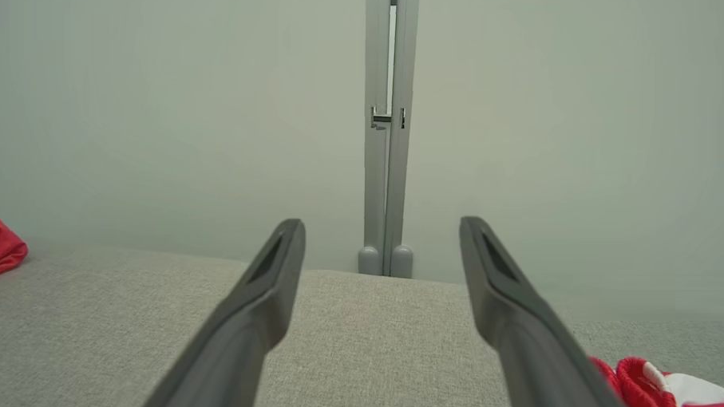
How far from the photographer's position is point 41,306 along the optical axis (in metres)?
0.347

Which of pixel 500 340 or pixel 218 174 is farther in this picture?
pixel 218 174

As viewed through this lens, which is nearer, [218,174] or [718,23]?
[718,23]

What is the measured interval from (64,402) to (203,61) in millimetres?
497

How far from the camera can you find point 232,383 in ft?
0.223

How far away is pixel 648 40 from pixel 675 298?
0.436 metres

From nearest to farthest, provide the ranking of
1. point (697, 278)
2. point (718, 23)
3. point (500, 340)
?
point (500, 340) < point (718, 23) < point (697, 278)

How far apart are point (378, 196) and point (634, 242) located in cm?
42.0

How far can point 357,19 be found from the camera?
0.556 meters

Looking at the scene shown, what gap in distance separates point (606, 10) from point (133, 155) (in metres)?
0.757

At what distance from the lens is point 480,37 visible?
21.31 inches

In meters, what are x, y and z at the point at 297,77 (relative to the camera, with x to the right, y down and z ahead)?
(-0.098, -0.193, 0.599)

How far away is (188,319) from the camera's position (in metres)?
0.339

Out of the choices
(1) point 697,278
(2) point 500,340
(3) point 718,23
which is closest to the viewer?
(2) point 500,340

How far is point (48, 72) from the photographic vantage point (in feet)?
2.107

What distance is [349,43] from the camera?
57.0cm

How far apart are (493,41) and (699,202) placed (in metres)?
0.403

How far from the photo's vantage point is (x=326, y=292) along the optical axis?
15.07 inches

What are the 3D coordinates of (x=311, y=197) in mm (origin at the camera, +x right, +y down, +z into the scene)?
(-86, -10, 677)

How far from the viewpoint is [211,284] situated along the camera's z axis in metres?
0.394

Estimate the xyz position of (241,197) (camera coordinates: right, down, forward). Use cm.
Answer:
(-21.1, -1.1, 69.3)

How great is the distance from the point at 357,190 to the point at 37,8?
22.89 inches

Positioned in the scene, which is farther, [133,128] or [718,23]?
[133,128]
